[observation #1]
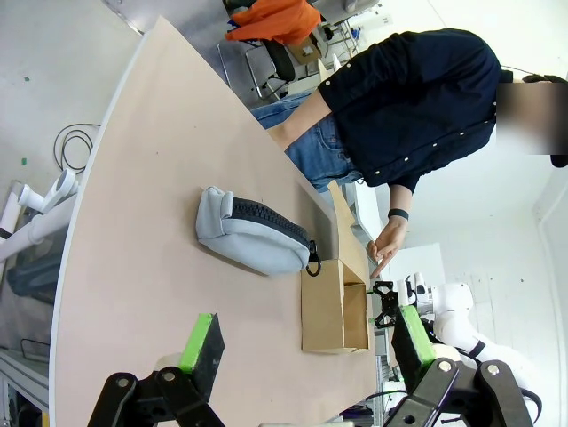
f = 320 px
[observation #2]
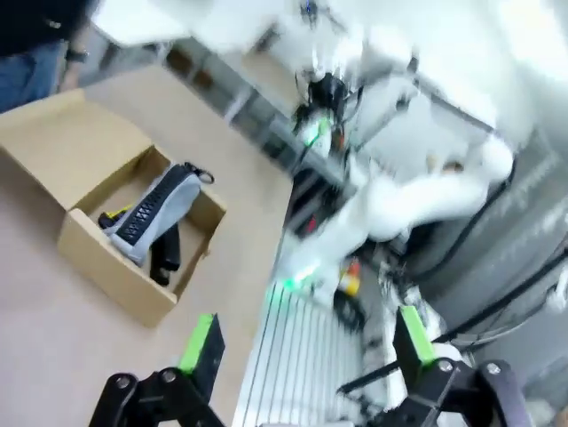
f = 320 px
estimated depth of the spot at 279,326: 31.3in
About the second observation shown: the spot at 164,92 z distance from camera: 31.7in
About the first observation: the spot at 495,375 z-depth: 3.1in
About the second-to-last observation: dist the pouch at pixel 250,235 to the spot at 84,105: 45.2in
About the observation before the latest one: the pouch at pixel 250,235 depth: 15.7in
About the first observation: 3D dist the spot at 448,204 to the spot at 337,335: 118.1in
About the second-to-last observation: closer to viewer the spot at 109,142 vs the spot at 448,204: the spot at 109,142
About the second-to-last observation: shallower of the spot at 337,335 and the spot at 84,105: the spot at 337,335
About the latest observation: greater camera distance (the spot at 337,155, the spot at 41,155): the spot at 337,155
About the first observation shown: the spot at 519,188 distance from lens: 106.4in
